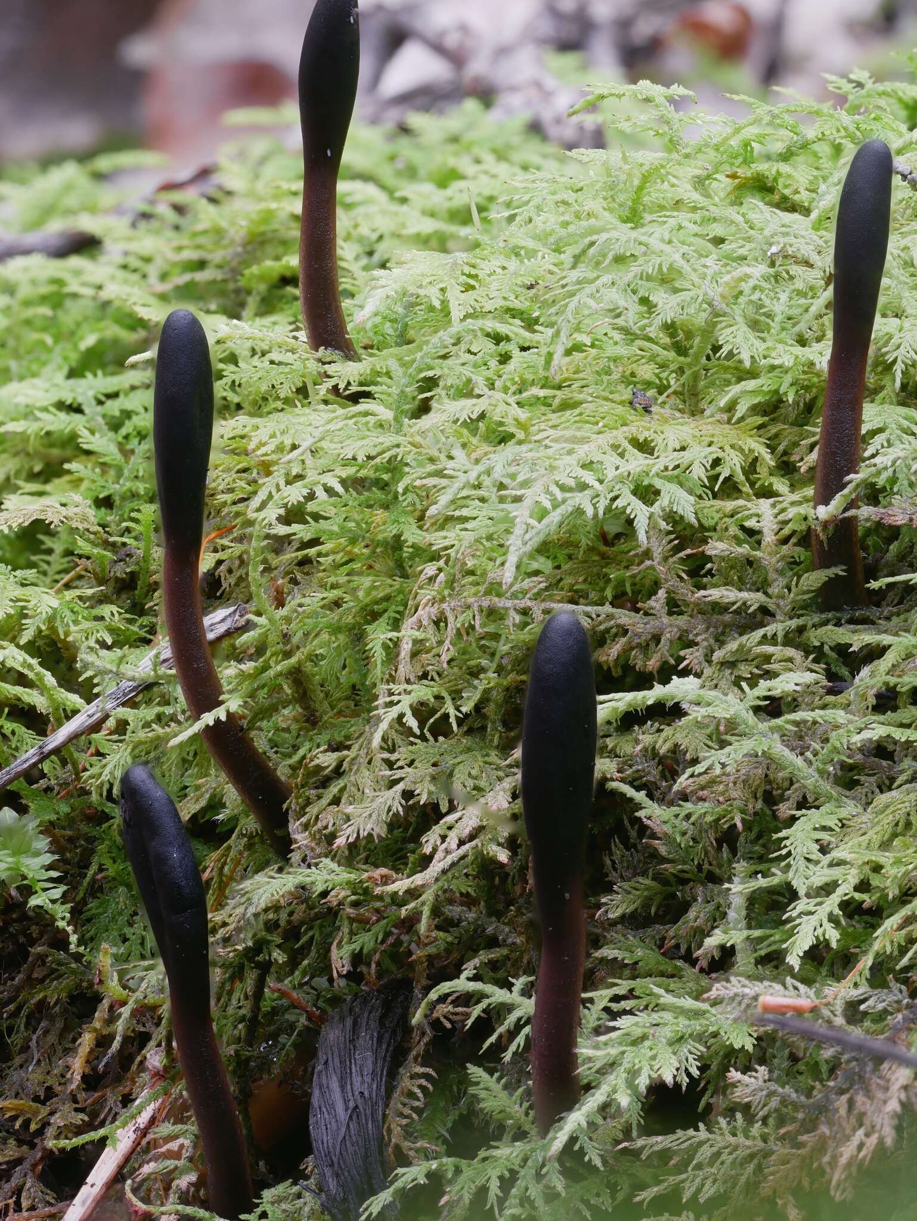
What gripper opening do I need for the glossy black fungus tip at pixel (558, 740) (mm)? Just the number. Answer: 6
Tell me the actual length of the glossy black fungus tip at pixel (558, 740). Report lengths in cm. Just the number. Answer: 2.1
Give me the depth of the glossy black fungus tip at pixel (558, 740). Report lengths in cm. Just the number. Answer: 13.4
